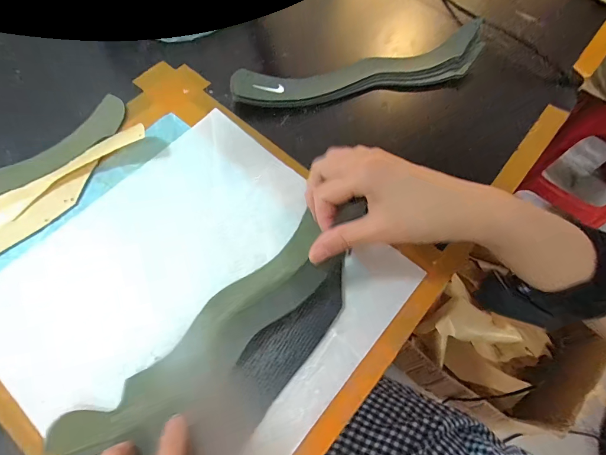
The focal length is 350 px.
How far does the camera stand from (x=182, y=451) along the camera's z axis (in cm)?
22.3

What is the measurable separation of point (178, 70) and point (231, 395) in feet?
1.094

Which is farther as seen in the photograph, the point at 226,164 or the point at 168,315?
the point at 226,164

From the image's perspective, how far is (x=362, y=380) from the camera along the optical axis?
0.260 m

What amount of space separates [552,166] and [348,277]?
5.245 ft

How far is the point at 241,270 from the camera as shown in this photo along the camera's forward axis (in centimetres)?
29.4

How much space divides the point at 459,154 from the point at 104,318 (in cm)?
54.3

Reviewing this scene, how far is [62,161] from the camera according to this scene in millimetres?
324

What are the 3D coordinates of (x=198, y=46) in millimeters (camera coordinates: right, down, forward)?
(-120, -207, 400)

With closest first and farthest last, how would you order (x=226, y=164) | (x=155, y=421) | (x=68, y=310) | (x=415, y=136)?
(x=155, y=421)
(x=68, y=310)
(x=226, y=164)
(x=415, y=136)

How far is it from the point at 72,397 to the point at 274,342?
14.6 cm

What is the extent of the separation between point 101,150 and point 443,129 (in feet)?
1.628

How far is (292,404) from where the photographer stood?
24.9cm

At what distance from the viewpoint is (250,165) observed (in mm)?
334

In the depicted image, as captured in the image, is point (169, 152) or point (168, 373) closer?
point (168, 373)

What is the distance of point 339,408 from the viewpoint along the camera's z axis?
25.2cm

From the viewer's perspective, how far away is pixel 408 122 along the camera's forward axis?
631 mm

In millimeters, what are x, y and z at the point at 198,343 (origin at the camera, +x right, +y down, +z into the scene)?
(-78, 87, 263)

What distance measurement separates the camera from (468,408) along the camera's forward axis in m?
0.668

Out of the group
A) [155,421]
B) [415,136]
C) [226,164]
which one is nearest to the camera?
[155,421]

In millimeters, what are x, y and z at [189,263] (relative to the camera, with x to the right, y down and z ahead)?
(-97, 30, 298)

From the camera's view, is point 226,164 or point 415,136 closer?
point 226,164

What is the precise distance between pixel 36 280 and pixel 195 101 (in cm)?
22.0
